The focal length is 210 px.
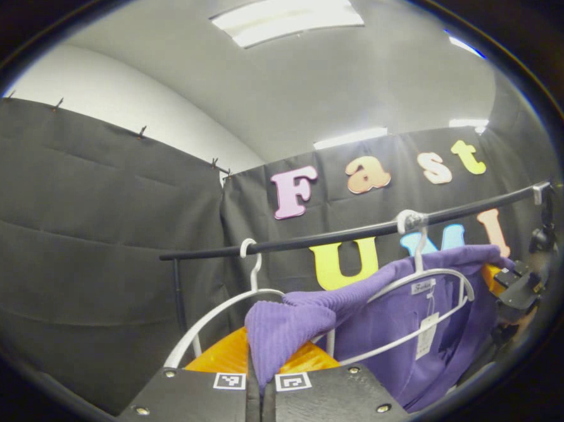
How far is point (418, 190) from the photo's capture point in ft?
2.765

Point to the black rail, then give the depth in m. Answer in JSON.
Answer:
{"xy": [332, 235], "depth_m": 0.284}

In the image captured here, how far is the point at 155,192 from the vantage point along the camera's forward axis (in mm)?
936

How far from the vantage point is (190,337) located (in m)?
0.155

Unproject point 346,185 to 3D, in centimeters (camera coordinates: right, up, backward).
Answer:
(36.1, 16.2, -108.0)

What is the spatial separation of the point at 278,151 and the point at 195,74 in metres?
1.818

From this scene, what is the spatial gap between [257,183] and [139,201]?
0.745m

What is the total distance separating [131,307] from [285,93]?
2487mm

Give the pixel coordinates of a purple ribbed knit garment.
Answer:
[408, 330]

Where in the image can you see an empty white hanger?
[213,309]

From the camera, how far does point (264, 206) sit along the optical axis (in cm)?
121.6

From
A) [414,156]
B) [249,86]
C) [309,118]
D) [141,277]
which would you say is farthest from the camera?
[309,118]

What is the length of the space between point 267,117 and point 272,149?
0.717 meters

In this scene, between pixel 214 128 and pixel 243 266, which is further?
pixel 214 128

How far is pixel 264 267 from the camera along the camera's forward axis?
1040 mm

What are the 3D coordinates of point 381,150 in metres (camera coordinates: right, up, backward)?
(0.604, 0.414, -1.062)

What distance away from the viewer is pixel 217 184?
54.49 inches

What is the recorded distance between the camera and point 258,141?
2.739 metres

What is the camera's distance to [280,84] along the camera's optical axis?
5.843 feet

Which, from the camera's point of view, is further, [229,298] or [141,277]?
[229,298]
